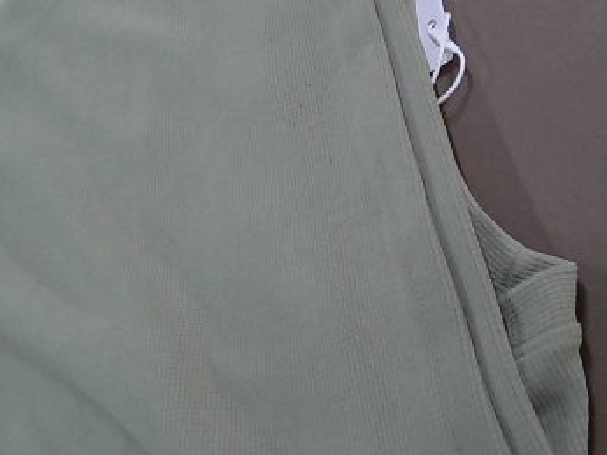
Which is closer: the spot at 88,225, the spot at 271,222?

spot at 271,222

Which is closer: the spot at 53,197, the spot at 364,134?

spot at 364,134

Which is closer: the spot at 530,245, the spot at 216,173?

spot at 530,245

